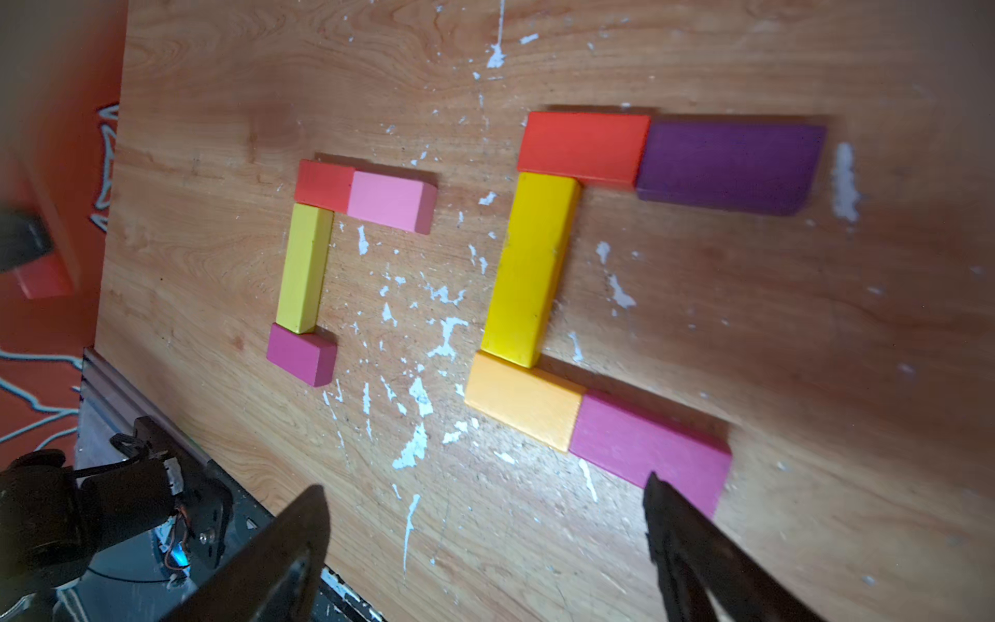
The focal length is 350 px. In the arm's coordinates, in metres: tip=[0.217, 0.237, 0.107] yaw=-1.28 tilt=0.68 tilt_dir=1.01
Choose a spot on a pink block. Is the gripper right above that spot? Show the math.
Pink block: at (623, 437)
Where the gripper would land: (569, 423)
Gap right in the picture ≈ 0.024 m
Gap up in the picture ≈ -0.002 m
Picture right, in the arm's axes = (cos(yaw), sin(yaw)) = (cos(-1.28), sin(-1.28)) = (0.287, -0.958)
Picture up, in the arm's axes = (-sin(yaw), cos(yaw)) = (0.958, 0.287)
Move = gap right * picture right + gap up * picture up = 0.024 * (0.287, -0.958) + (-0.002) * (0.958, 0.287) = (0.005, -0.024) m
New position = tip + move = (0.217, 0.237) + (0.005, -0.024) = (0.222, 0.213) m
Distance to move = sqrt(0.005^2 + (-0.024)^2) = 0.025 m
Lined up (within 0.02 m)? 0.025 >= 0.02, so no
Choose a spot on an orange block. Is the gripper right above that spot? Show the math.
Orange block: at (582, 145)
Where the gripper would land: (569, 423)
Gap right in the picture ≈ 0.008 m
Gap up in the picture ≈ 0.123 m
Picture right, in the arm's axes = (cos(yaw), sin(yaw)) = (cos(-1.28), sin(-1.28)) = (0.287, -0.958)
Picture up, in the arm's axes = (-sin(yaw), cos(yaw)) = (0.958, 0.287)
Move = gap right * picture right + gap up * picture up = 0.008 * (0.287, -0.958) + 0.123 * (0.958, 0.287) = (0.120, 0.028) m
New position = tip + move = (0.217, 0.237) + (0.120, 0.028) = (0.337, 0.265) m
Distance to move = sqrt(0.120^2 + 0.028^2) = 0.123 m
Lined up (within 0.02 m)? 0.123 >= 0.02, so no
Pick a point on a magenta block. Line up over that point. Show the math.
Magenta block: at (302, 355)
Where the gripper would land: (569, 423)
Gap right in the picture ≈ -0.199 m
Gap up in the picture ≈ 0.020 m
Picture right, in the arm's axes = (cos(yaw), sin(yaw)) = (cos(-1.28), sin(-1.28)) = (0.287, -0.958)
Picture up, in the arm's axes = (-sin(yaw), cos(yaw)) = (0.958, 0.287)
Move = gap right * picture right + gap up * picture up = -0.199 * (0.287, -0.958) + 0.020 * (0.958, 0.287) = (-0.038, 0.196) m
New position = tip + move = (0.217, 0.237) + (-0.038, 0.196) = (0.179, 0.433) m
Distance to move = sqrt((-0.038)^2 + 0.196^2) = 0.200 m
Lined up already (within 0.02 m)? 0.200 >= 0.02, so no
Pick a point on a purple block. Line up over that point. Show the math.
Purple block: at (737, 167)
Where the gripper would land: (569, 423)
Gap right in the picture ≈ 0.067 m
Gap up in the picture ≈ 0.103 m
Picture right, in the arm's axes = (cos(yaw), sin(yaw)) = (cos(-1.28), sin(-1.28)) = (0.287, -0.958)
Picture up, in the arm's axes = (-sin(yaw), cos(yaw)) = (0.958, 0.287)
Move = gap right * picture right + gap up * picture up = 0.067 * (0.287, -0.958) + 0.103 * (0.958, 0.287) = (0.118, -0.035) m
New position = tip + move = (0.217, 0.237) + (0.118, -0.035) = (0.335, 0.202) m
Distance to move = sqrt(0.118^2 + (-0.035)^2) = 0.123 m
Lined up already (within 0.02 m)? 0.123 >= 0.02, so no
